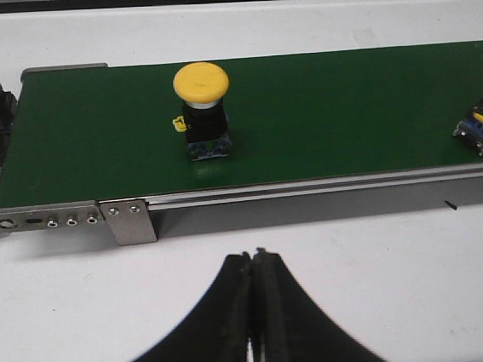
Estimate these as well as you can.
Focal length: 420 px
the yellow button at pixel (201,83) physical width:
3.8 centimetres
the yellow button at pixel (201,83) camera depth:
29.0 centimetres
